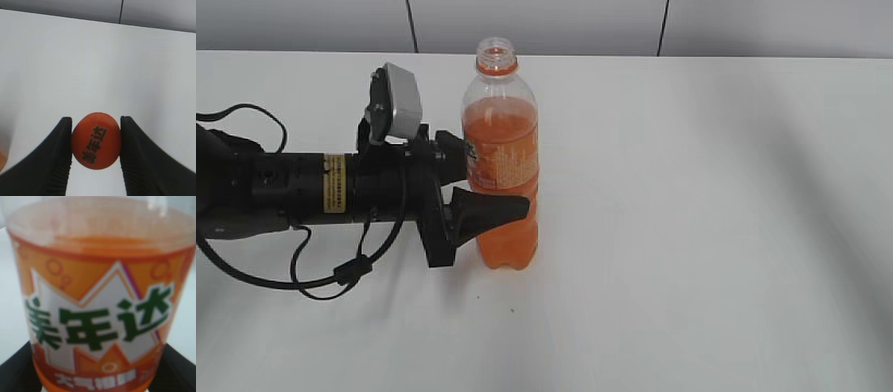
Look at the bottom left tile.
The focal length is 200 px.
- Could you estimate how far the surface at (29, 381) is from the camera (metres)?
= 0.089
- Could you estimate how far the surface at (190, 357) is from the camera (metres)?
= 0.197
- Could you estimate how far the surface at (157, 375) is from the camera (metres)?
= 0.097
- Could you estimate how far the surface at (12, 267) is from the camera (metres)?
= 0.314
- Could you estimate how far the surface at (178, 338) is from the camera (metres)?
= 0.214
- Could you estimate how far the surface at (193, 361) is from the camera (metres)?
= 0.194
